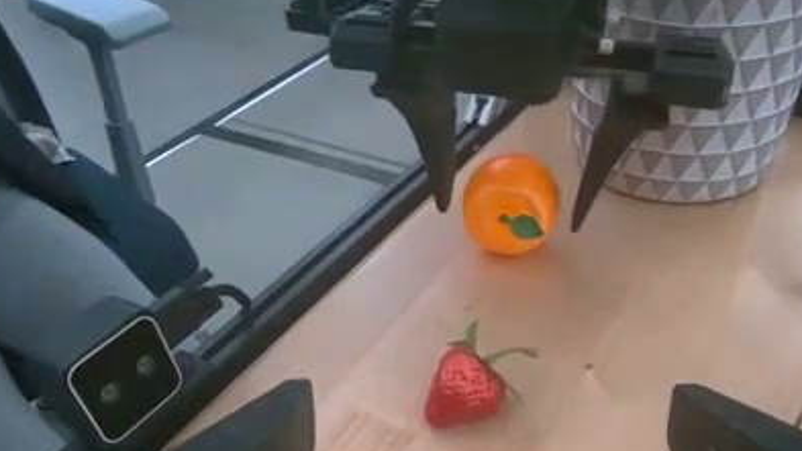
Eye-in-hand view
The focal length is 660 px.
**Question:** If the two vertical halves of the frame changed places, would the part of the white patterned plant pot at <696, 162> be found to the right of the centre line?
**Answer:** no

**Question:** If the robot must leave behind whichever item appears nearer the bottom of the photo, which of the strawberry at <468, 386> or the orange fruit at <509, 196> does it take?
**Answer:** the orange fruit

